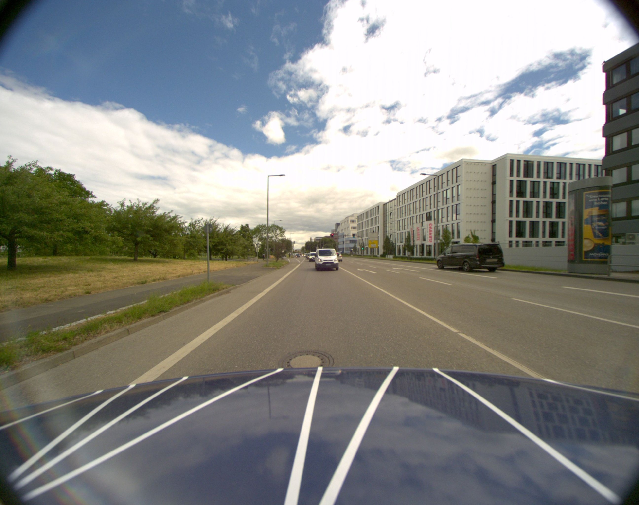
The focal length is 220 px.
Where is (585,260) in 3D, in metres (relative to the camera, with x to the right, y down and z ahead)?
(13.29, 0.29, 11.27)

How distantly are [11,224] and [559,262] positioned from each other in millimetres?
32598

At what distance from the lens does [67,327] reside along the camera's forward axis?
16.9 feet

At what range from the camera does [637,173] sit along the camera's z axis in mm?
23357

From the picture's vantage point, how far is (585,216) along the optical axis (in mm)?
11262

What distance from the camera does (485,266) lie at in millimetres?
13286

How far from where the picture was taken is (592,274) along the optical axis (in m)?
11.1

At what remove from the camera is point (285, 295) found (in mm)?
9099

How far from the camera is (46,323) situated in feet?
18.0

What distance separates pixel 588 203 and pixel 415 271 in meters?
9.41

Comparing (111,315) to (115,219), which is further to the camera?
(115,219)

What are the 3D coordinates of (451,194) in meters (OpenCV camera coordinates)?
(25.42, -11.72, 43.69)

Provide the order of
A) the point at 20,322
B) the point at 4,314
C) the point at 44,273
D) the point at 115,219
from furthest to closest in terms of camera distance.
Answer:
the point at 115,219
the point at 44,273
the point at 4,314
the point at 20,322

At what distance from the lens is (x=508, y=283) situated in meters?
10.2

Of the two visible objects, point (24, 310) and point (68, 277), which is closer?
point (24, 310)

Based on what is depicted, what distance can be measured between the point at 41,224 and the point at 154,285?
226 inches

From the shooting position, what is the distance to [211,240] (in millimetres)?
30961

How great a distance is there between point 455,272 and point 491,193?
36.5 meters

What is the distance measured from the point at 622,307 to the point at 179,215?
1058 inches

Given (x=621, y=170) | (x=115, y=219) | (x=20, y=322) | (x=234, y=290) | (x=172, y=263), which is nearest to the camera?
(x=20, y=322)

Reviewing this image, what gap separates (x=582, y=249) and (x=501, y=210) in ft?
115

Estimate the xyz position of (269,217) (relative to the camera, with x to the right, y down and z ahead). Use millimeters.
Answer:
(-5684, -4185, 24889)

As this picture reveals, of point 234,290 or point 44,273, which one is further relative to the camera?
point 44,273
